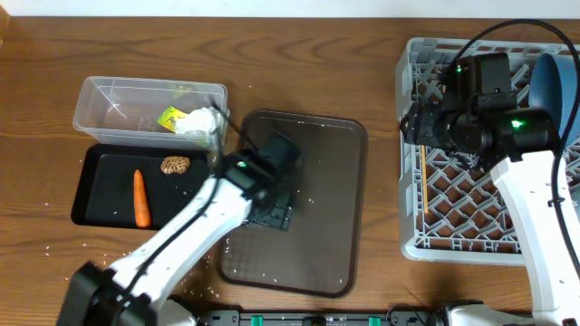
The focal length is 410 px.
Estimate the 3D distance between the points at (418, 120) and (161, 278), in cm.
44.6
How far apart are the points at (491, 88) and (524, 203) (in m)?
0.154
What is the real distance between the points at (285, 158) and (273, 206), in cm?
11.4
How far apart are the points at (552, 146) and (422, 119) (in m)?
0.206
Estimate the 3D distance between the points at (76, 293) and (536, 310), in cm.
47.1
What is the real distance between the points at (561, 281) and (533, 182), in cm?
10.2
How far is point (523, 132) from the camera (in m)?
0.462
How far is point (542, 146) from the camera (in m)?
0.455
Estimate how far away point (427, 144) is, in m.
0.641
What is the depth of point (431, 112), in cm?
63.7
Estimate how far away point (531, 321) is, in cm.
51.4
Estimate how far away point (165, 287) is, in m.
0.444
